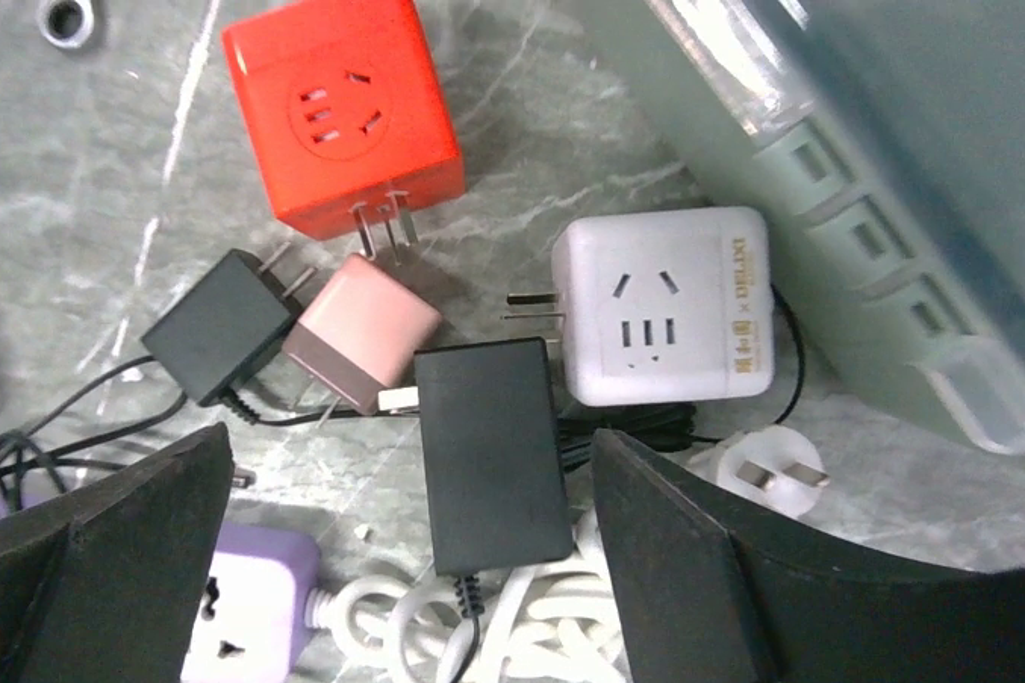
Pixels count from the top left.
[request] in the image, relative to the red cube near column 336, row 106, is the white cube socket near column 662, row 303 left or right?
[reply] right
[request] In the wrist camera image, does the small black plug near column 220, row 324 need to be moved right or left to be at the black adapter near column 492, row 455?
[reply] right
[request] Across the image, toward the white cube socket near column 662, row 303, which way does the pink adapter near column 364, row 336 need to go? Left or right?
[reply] right
[request] When the black adapter near column 492, row 455 is moved to the small black plug near column 220, row 324, is the motion up or down in the image?
[reply] up
[request] Is the white cube socket near column 662, row 303 too big across to fit between gripper fingers set to 0.03 m?
[reply] yes
